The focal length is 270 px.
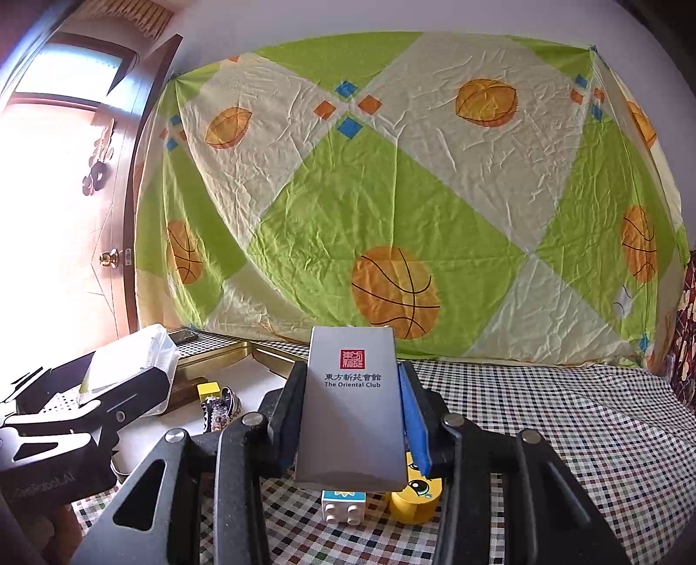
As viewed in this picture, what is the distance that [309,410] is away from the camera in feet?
0.325

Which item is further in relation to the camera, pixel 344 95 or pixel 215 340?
pixel 215 340

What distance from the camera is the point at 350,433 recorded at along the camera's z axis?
3.63 inches

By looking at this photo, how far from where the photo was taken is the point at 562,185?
33.9 cm

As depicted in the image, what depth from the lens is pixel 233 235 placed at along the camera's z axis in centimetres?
53.2

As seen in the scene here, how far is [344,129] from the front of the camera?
42.8cm

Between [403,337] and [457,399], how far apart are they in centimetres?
15.5

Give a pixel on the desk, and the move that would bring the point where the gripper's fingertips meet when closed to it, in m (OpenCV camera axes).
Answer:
[543, 417], offset (0.254, 0.120, 0.132)

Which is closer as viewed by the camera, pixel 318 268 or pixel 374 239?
pixel 374 239

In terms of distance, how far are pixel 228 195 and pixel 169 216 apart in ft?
0.686

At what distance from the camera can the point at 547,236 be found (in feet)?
1.191

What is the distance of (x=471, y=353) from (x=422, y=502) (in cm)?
34.0

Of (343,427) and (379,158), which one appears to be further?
(379,158)

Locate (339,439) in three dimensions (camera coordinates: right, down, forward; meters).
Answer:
(-0.004, 0.052, 0.090)

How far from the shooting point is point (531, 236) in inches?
14.67

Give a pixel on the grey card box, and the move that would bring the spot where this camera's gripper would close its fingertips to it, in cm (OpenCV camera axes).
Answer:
[352,404], offset (-0.1, 0.5, -2.8)

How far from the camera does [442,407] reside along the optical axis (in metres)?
0.085

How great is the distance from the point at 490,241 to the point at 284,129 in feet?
1.479

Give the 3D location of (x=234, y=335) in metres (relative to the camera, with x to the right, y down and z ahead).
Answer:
(-0.270, 0.083, 0.574)
